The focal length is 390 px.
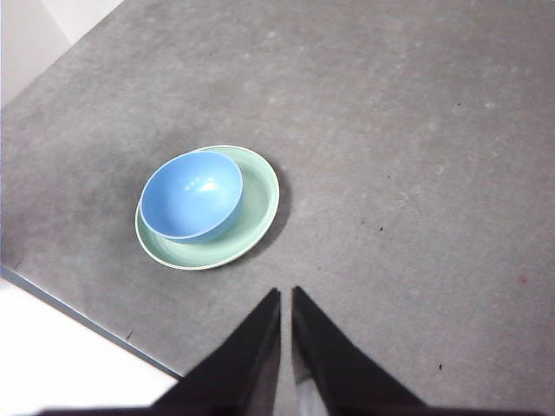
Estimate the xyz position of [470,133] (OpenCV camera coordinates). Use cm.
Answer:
(25.5, -10.1, 53.9)

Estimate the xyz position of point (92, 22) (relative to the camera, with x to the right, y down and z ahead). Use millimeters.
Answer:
(-426, -409, 871)

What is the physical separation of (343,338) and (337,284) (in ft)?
1.219

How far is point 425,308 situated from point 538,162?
0.813 feet

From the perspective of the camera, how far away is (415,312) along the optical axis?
42.3cm

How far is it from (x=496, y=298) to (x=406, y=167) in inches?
7.68

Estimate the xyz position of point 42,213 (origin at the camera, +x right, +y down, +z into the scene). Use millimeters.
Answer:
(-368, 10, 596)

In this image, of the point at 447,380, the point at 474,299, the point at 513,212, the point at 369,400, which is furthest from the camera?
the point at 513,212

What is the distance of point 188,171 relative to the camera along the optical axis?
54.0 centimetres

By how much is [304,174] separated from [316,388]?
0.477 metres

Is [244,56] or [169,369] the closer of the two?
[169,369]

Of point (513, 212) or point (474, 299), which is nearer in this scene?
point (474, 299)

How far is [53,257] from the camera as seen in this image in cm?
54.7

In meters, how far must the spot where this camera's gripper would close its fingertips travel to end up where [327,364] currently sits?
0.046

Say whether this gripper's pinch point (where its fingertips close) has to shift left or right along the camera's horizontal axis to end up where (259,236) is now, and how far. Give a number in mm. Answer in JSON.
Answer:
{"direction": "left", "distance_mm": 32}

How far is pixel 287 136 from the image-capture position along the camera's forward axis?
59.5 centimetres

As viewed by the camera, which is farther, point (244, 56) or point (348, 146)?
point (244, 56)

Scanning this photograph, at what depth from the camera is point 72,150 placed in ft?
2.171

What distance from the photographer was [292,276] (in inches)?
18.47

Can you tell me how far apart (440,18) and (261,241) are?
20.05 inches

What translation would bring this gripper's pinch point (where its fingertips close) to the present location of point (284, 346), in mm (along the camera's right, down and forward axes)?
(-1, 123, 305)

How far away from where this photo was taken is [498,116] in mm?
545

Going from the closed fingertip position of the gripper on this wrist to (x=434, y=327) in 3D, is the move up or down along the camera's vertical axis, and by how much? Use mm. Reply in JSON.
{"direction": "down", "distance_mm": 97}

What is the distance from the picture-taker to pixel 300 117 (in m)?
0.612

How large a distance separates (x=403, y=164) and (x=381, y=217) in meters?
0.091

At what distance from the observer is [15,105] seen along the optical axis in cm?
76.2

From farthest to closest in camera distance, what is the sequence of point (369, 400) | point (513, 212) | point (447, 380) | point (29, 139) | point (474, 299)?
1. point (29, 139)
2. point (513, 212)
3. point (474, 299)
4. point (447, 380)
5. point (369, 400)
